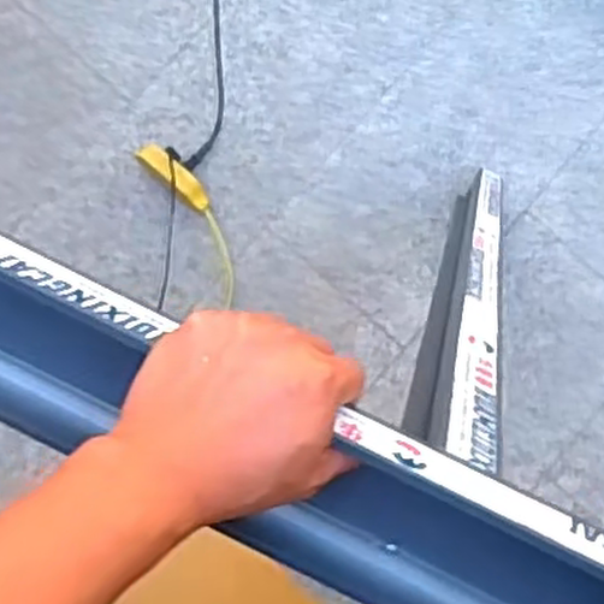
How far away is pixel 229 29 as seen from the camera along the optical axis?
1425 millimetres

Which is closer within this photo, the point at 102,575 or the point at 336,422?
the point at 102,575

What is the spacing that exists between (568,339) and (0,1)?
107.7 centimetres

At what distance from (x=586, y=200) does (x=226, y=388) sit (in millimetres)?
1082

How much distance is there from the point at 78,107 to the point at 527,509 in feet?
3.75

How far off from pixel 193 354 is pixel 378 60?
105.1 centimetres

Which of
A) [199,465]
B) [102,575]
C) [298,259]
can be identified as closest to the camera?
[102,575]

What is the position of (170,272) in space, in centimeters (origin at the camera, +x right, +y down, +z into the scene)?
(-20.5, -5.0, 142.0)

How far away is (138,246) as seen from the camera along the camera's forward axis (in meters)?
1.46

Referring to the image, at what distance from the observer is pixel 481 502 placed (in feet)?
1.65

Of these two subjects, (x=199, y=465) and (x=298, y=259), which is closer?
(x=199, y=465)

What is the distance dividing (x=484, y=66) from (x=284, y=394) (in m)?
1.08

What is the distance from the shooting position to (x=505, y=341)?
1.40 metres

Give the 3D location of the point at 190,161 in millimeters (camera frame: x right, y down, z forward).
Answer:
(-178, -229, 1433)

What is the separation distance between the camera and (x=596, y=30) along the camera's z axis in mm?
1407

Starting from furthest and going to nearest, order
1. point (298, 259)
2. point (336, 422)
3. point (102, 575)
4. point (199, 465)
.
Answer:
point (298, 259) > point (336, 422) > point (199, 465) > point (102, 575)

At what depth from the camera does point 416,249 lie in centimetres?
143.9

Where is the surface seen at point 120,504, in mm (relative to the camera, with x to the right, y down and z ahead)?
(-80, 89, 419)

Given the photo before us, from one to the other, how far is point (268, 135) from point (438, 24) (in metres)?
0.34

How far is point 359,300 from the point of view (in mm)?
1445

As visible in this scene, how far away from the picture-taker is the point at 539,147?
4.621ft

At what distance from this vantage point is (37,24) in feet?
4.78

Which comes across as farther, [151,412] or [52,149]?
[52,149]
